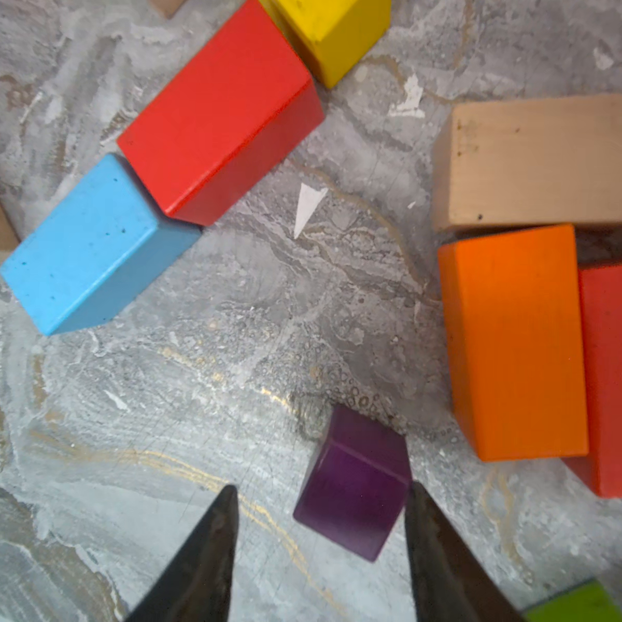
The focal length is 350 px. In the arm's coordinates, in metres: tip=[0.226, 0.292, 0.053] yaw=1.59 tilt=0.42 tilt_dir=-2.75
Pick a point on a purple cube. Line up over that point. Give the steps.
Purple cube: pixel (350, 504)
Where the gripper would land: (333, 482)
Gap right in the picture ~ 0.006 m
Gap up in the picture ~ -0.006 m
Picture right, in the arm's axes = (cos(yaw), sin(yaw)) = (cos(1.59), sin(1.59)) = (-0.019, 1.000)
Picture up, in the arm's axes = (-sin(yaw), cos(yaw)) = (-1.000, -0.019)
Move = gap right * picture right + gap up * picture up = 0.006 * (-0.019, 1.000) + (-0.006) * (-1.000, -0.019) = (0.006, 0.006) m
New position = tip + move = (0.226, 0.292) + (0.006, 0.006) = (0.232, 0.298) m
Length of the move = sqrt(0.006**2 + 0.006**2) = 0.008 m
Already lined up (within 0.02 m)? 0.008 < 0.02, so yes
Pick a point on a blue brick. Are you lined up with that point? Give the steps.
Blue brick: pixel (98, 251)
Where the gripper would land: (333, 482)
Gap right in the picture ~ -0.079 m
Gap up in the picture ~ 0.065 m
Picture right, in the arm's axes = (cos(yaw), sin(yaw)) = (cos(1.59), sin(1.59)) = (-0.019, 1.000)
Picture up, in the arm's axes = (-sin(yaw), cos(yaw)) = (-1.000, -0.019)
Move = gap right * picture right + gap up * picture up = -0.079 * (-0.019, 1.000) + 0.065 * (-1.000, -0.019) = (-0.063, -0.080) m
New position = tip + move = (0.226, 0.292) + (-0.063, -0.080) = (0.163, 0.212) m
Length of the move = sqrt((-0.063)**2 + (-0.080)**2) = 0.102 m
Lined up (within 0.02 m)? 0.102 >= 0.02, so no
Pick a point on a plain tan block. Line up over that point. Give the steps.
Plain tan block: pixel (585, 160)
Where the gripper would land: (333, 482)
Gap right in the picture ~ 0.065 m
Gap up in the picture ~ 0.087 m
Picture right, in the arm's axes = (cos(yaw), sin(yaw)) = (cos(1.59), sin(1.59)) = (-0.019, 1.000)
Picture up, in the arm's axes = (-sin(yaw), cos(yaw)) = (-1.000, -0.019)
Move = gap right * picture right + gap up * picture up = 0.065 * (-0.019, 1.000) + 0.087 * (-1.000, -0.019) = (-0.088, 0.063) m
New position = tip + move = (0.226, 0.292) + (-0.088, 0.063) = (0.138, 0.355) m
Length of the move = sqrt((-0.088)**2 + 0.063**2) = 0.108 m
Already lined up (within 0.02 m)? 0.108 >= 0.02, so no
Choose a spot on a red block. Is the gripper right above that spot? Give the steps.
Red block: pixel (236, 111)
Where the gripper would land: (333, 482)
Gap right in the picture ~ -0.030 m
Gap up in the picture ~ 0.104 m
Picture right, in the arm's axes = (cos(yaw), sin(yaw)) = (cos(1.59), sin(1.59)) = (-0.019, 1.000)
Picture up, in the arm's axes = (-sin(yaw), cos(yaw)) = (-1.000, -0.019)
Move = gap right * picture right + gap up * picture up = -0.030 * (-0.019, 1.000) + 0.104 * (-1.000, -0.019) = (-0.103, -0.032) m
New position = tip + move = (0.226, 0.292) + (-0.103, -0.032) = (0.123, 0.260) m
Length of the move = sqrt((-0.103)**2 + (-0.032)**2) = 0.108 m
Lined up (within 0.02 m)? 0.108 >= 0.02, so no
